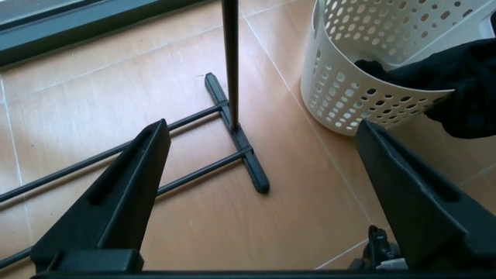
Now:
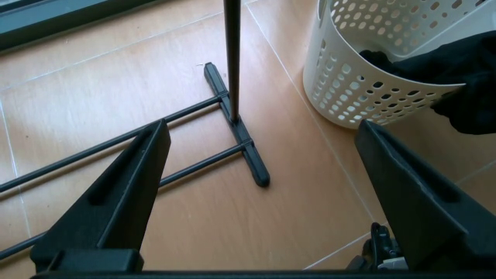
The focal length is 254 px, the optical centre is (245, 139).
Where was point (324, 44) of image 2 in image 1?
[319, 54]
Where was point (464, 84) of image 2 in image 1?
[453, 90]
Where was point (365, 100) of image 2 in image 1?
[360, 106]
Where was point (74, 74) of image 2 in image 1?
[79, 85]
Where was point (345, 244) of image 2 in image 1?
[345, 250]
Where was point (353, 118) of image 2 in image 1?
[349, 125]
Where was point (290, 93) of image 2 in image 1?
[288, 102]
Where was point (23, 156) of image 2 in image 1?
[28, 165]
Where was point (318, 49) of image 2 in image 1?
[314, 58]
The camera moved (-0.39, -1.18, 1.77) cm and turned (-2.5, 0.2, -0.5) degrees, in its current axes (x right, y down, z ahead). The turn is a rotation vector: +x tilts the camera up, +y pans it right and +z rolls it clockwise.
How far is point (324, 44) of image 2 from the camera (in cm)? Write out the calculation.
Same point in image 1: (319, 54)
Lens distortion: small
Without the rotation = (319, 54) rotated by (2.5, -0.2, 0.5) degrees = (320, 42)
Disparity in x = 320 - 324 = -4 px, too small to triangulate
Depth ≈ 56.3 cm
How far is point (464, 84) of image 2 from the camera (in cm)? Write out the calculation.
Same point in image 1: (453, 90)
Lens distortion: small
Without the rotation = (453, 90) rotated by (2.5, -0.2, 0.5) degrees = (454, 80)
Disparity in x = 454 - 464 = -10 px
Pixels from centre = 454 - 245 = 209 px
Depth = (focal length × move right - pixels from centre × move ahead) / disparity = (254 × (-0.39) - 209 × 1.77) / (-10) = (-99.06 - 369.93) / (-10) = -468.99 / (-10) = 46.9 cm
